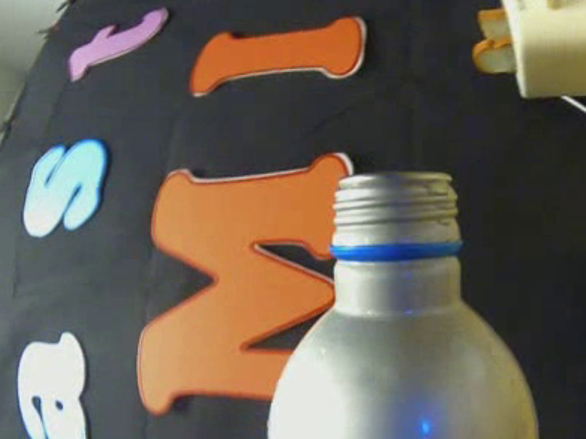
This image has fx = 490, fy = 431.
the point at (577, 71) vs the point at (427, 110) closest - the point at (577, 71)
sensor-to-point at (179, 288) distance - 62 cm
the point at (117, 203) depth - 69 cm
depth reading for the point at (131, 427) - 58 cm
